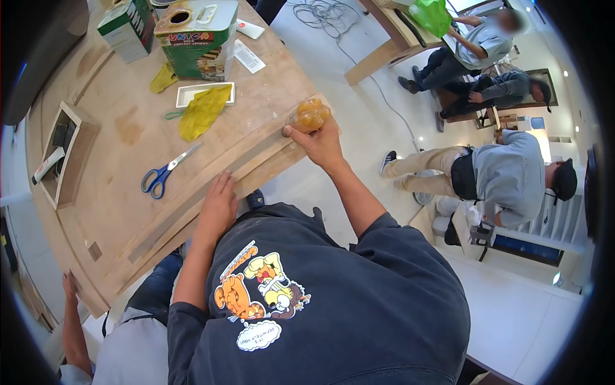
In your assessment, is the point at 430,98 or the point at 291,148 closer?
the point at 291,148

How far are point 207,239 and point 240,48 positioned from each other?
537 mm

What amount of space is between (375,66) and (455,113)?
1.275 metres

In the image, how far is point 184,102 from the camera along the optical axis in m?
0.430

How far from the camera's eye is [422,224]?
5.707 feet

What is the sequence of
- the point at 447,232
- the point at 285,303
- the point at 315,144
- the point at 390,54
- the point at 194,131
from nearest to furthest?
the point at 285,303, the point at 315,144, the point at 194,131, the point at 390,54, the point at 447,232

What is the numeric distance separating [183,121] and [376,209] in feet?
1.699

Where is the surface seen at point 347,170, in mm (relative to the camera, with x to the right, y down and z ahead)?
(95, -48, 387)

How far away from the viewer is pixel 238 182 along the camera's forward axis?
1.632 ft

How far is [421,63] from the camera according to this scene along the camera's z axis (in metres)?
1.599

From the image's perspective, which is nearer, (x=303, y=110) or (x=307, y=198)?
(x=303, y=110)

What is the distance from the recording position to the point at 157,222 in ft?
1.362

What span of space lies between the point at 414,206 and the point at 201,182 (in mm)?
1934

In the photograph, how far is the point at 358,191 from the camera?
382 mm

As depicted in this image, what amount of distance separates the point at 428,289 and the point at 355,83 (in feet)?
5.562

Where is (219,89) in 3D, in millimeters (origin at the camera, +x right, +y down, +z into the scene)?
(-214, -277, 437)

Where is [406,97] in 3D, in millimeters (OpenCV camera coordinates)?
(1101, -1007, 1658)

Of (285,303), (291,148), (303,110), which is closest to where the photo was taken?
(285,303)

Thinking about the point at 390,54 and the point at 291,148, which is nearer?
the point at 291,148

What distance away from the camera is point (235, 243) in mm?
330

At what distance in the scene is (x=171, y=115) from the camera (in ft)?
1.362

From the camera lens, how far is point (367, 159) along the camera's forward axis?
156.3 centimetres

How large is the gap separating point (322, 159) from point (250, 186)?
0.222m
